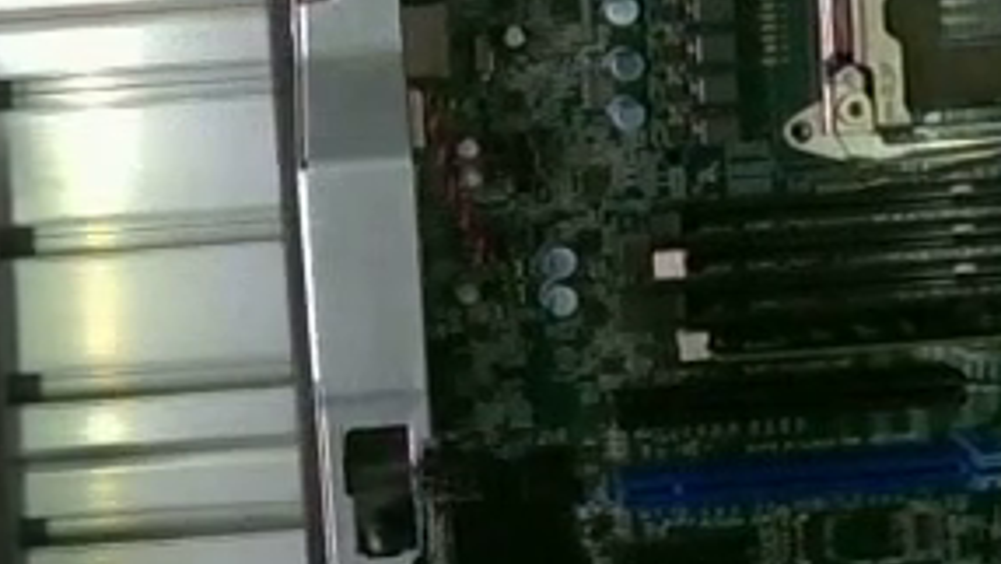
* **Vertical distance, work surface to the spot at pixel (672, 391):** 1.8 cm.
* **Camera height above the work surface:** 36.8 cm.
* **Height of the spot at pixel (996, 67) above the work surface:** 1.8 cm.
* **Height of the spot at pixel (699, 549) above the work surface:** 1.5 cm.
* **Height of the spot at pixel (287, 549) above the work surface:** 0.0 cm.
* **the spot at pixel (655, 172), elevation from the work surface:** 1.5 cm.
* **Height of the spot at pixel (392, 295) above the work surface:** 16.5 cm.
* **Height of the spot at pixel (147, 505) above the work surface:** 0.0 cm.
